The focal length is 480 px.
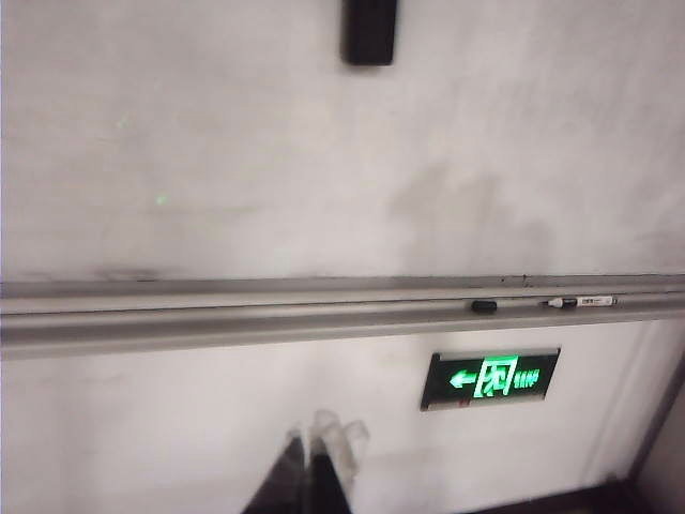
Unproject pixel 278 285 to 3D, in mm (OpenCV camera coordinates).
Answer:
(-90, 33, 598)

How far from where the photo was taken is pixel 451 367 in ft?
3.895

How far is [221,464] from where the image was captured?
1079mm

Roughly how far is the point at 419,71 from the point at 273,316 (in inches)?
12.97

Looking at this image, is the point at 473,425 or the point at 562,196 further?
the point at 473,425

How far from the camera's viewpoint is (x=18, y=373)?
844 mm

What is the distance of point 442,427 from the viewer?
1.272 m

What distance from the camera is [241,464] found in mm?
1098

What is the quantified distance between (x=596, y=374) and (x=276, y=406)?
918 mm

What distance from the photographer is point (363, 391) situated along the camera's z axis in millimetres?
1129

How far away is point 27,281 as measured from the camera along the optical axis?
50.1cm

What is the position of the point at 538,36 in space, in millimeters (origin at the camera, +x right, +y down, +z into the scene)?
(213, -252, 555)

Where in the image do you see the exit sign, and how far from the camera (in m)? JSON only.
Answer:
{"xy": [489, 377], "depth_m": 1.246}

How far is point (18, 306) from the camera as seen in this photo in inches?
18.79

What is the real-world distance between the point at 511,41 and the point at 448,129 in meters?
0.114

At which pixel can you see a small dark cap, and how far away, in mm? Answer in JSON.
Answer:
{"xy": [484, 306], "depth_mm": 679}

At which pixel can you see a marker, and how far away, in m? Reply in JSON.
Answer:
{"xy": [578, 303], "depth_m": 0.736}

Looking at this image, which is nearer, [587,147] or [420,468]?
[587,147]

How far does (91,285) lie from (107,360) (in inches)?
17.01

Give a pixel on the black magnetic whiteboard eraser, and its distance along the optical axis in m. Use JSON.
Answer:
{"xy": [369, 30], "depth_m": 0.478}

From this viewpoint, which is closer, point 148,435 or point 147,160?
point 147,160

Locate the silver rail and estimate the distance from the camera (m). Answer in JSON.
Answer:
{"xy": [215, 315], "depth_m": 0.569}
